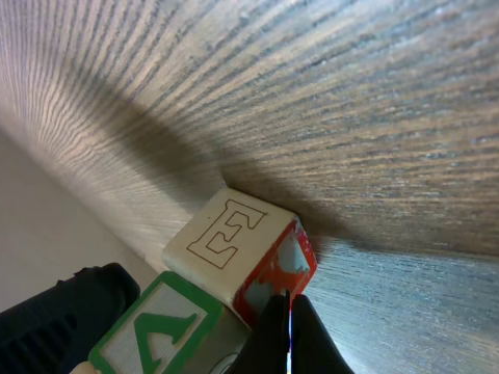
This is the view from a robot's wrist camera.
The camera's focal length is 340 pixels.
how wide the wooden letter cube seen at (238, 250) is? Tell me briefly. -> roughly 0.039 m
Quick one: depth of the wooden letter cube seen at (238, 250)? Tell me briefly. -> The depth is 0.089 m.
